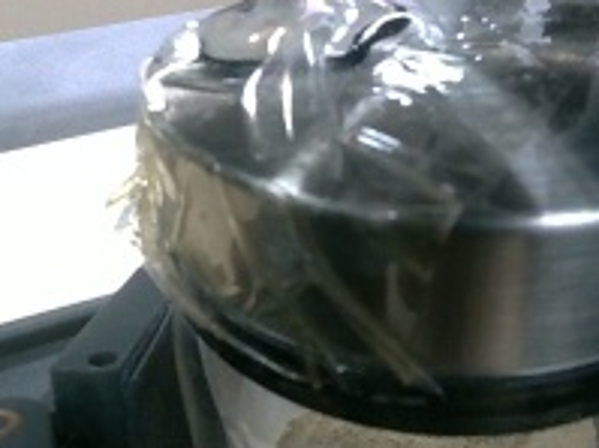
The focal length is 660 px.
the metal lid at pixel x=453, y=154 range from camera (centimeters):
5.5
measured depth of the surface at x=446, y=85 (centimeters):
6.6
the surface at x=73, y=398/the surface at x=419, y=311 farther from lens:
surface at x=73, y=398
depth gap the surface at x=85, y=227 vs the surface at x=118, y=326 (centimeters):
20.8
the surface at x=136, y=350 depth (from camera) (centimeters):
7.7
